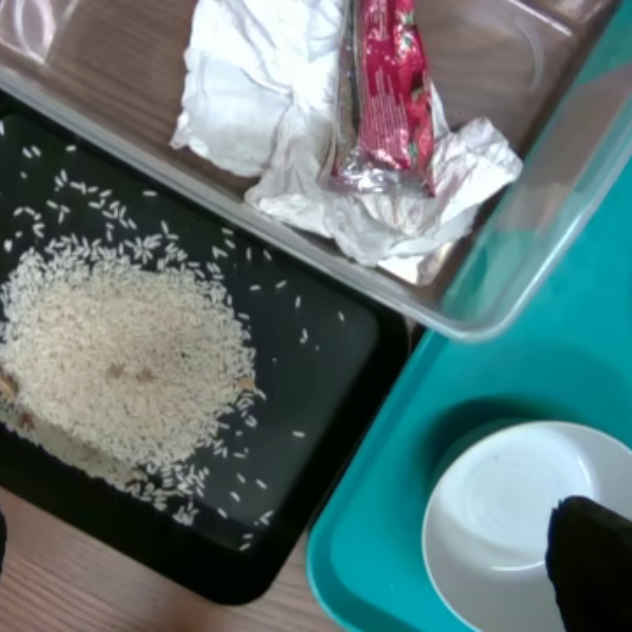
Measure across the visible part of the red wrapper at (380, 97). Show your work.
Real size ≈ 4.4 cm
Opposite edges: (337, 97), (430, 97)
Size in the image = 430 - 337 = 93 px
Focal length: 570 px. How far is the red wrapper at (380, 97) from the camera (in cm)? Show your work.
Depth = focal length · real size / size in the image = 570 · 4.4 / 93 = 27.0 cm
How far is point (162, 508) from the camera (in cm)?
34.1
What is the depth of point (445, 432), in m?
0.327
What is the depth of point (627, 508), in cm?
30.1
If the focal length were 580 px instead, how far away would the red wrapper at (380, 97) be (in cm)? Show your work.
Depth = focal length · real size / size in the image = 580 · 4.4 / 93 = 27.4 cm
